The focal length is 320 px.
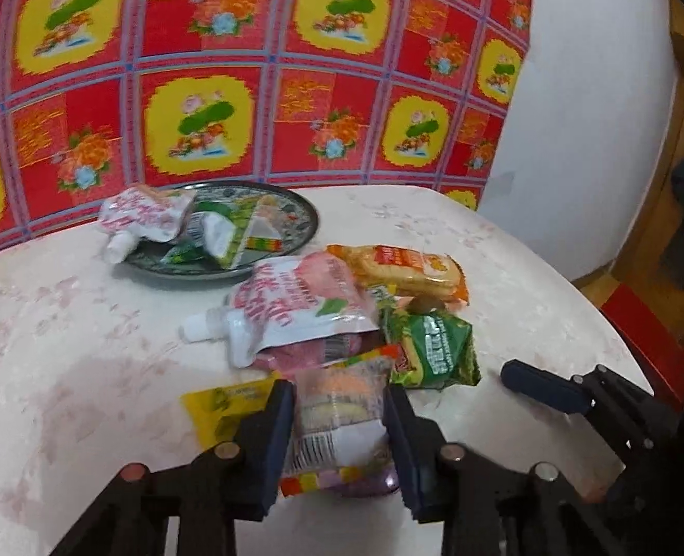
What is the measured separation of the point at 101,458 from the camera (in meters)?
0.095

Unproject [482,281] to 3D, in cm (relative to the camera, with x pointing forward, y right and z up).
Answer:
(25.9, 12.2, -0.1)

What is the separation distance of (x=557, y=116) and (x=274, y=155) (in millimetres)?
647

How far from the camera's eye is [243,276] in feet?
0.706

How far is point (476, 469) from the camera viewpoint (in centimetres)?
6.4

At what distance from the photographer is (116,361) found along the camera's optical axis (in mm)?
139

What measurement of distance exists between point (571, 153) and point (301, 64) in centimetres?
77.5

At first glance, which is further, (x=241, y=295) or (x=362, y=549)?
(x=241, y=295)

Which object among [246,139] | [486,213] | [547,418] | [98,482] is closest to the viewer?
[98,482]

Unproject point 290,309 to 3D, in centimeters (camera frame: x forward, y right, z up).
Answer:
(15.1, -2.5, -1.5)

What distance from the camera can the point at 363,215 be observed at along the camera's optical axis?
1.074ft

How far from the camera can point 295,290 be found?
0.544ft

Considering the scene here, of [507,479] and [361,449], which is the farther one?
[361,449]

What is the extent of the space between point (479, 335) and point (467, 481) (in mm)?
158

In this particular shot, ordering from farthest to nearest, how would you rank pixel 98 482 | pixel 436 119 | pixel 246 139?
1. pixel 436 119
2. pixel 246 139
3. pixel 98 482

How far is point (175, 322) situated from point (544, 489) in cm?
19.2

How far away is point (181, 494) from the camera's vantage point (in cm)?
5.8

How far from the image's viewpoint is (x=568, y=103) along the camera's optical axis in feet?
1.744

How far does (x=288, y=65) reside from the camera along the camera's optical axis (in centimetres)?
28.9

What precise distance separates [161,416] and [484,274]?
0.267 meters

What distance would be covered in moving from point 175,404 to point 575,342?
0.286 meters

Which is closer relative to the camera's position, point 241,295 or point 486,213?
point 241,295

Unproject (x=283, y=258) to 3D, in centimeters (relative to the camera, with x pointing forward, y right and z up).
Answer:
(19.0, -3.5, 1.2)
